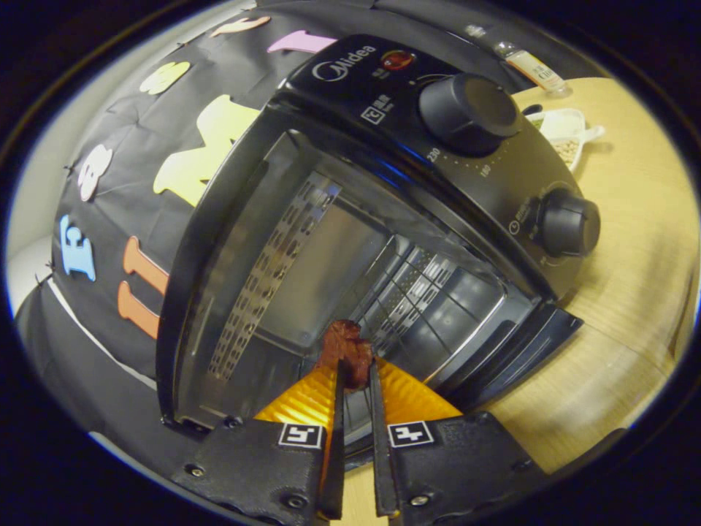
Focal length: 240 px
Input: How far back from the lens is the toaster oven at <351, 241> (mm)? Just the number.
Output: 313
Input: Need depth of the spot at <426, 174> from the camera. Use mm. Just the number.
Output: 69
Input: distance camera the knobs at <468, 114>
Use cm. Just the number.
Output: 4.8
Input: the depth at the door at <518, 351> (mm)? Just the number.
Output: 97
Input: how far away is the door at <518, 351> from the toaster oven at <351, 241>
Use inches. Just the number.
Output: 9.9
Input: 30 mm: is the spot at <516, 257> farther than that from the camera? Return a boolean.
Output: True
